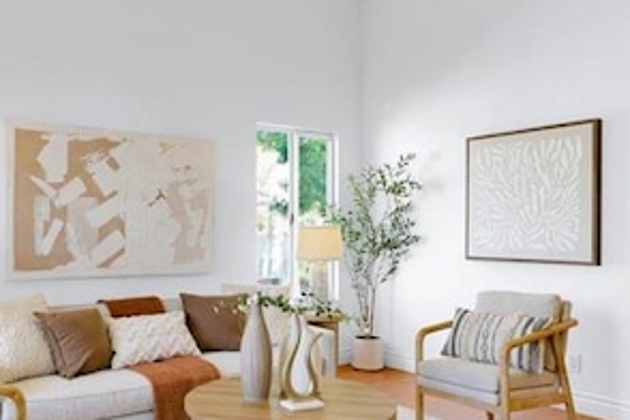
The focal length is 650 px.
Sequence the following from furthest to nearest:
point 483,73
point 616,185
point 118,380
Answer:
point 483,73, point 616,185, point 118,380

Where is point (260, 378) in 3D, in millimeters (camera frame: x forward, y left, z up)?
(2965, 262, -782)

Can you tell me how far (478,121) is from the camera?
17.5ft

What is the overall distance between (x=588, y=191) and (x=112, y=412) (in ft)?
11.0

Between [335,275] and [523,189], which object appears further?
[335,275]

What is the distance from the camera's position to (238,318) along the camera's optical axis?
171 inches

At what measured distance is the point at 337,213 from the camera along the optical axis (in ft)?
19.8

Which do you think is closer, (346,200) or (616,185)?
(616,185)

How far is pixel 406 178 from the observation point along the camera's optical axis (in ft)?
19.3

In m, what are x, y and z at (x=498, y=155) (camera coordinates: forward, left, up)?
(5.13, -1.33, 0.39)

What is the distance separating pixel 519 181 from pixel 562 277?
2.45 feet

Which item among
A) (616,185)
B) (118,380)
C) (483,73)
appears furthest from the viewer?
(483,73)

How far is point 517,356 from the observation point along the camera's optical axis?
3766 mm

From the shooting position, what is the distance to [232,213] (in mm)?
5235

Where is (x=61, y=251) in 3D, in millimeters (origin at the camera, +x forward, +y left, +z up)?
(4217, 1736, -286)

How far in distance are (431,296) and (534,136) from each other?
1.53 m

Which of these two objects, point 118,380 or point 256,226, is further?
point 256,226

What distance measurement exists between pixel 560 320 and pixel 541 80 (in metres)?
1.88

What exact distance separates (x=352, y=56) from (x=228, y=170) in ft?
6.01

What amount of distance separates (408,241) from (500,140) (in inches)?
46.0

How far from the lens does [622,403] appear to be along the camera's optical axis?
174 inches

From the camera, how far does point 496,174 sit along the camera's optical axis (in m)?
5.14

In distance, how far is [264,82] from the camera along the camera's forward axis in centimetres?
553
